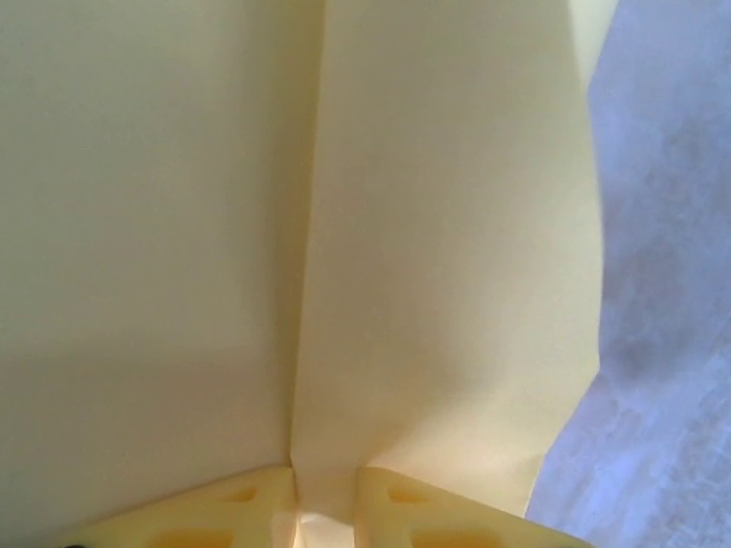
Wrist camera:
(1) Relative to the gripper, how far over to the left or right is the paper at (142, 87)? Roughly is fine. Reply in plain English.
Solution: The horizontal offset in the image from the tool tip to the paper at (142, 87) is 0.02 metres left.
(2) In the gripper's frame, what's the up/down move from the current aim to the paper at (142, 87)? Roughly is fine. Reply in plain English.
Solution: The up/down move of the end effector in its own frame that lines it up with the paper at (142, 87) is 0.07 metres up.
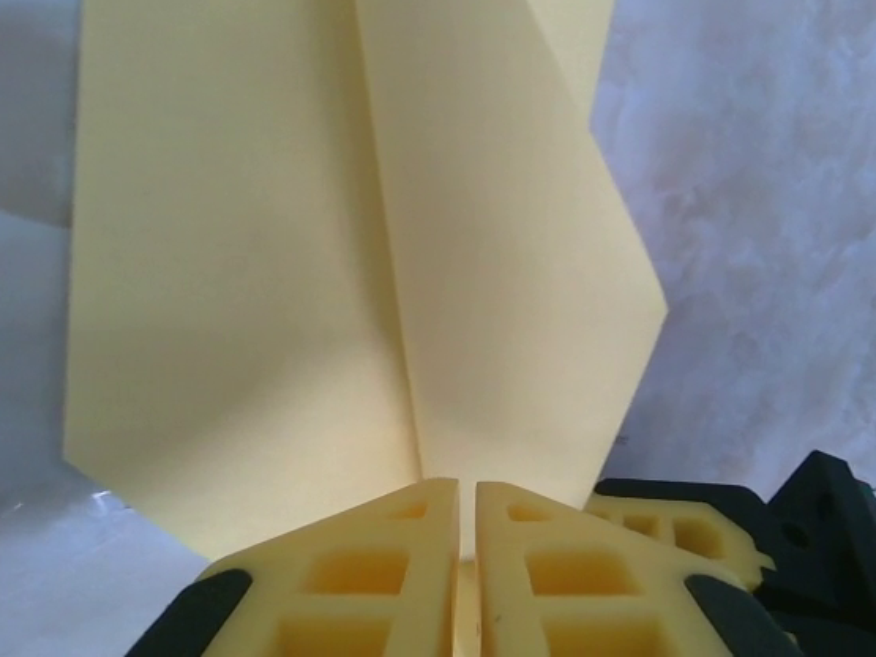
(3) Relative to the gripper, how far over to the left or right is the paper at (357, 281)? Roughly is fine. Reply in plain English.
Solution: The horizontal offset in the image from the tool tip to the paper at (357, 281) is 0.02 metres left.
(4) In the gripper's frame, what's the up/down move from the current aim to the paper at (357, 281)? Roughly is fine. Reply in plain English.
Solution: The up/down move of the end effector in its own frame that lines it up with the paper at (357, 281) is 0.02 metres up.
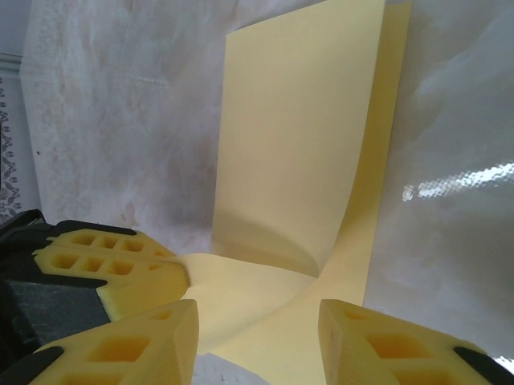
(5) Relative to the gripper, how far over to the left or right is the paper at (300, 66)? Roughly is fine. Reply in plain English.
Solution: The horizontal offset in the image from the tool tip to the paper at (300, 66) is 0.02 metres right.
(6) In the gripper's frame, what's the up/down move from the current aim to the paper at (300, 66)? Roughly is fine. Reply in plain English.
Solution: The up/down move of the end effector in its own frame that lines it up with the paper at (300, 66) is 0.06 metres up.
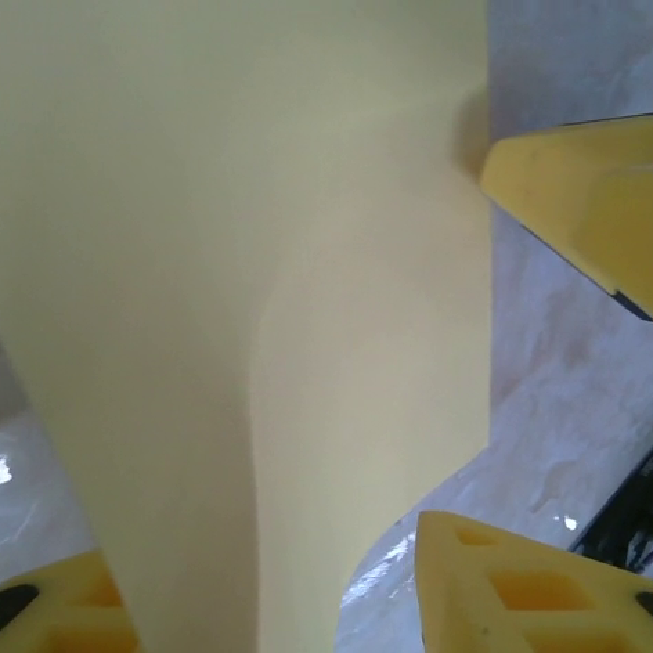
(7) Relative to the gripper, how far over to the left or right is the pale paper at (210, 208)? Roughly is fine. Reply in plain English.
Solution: The horizontal offset in the image from the tool tip to the pale paper is 0.03 metres left.
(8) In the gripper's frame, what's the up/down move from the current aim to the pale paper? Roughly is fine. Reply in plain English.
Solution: The up/down move of the end effector in its own frame that lines it up with the pale paper is 0.04 metres up.
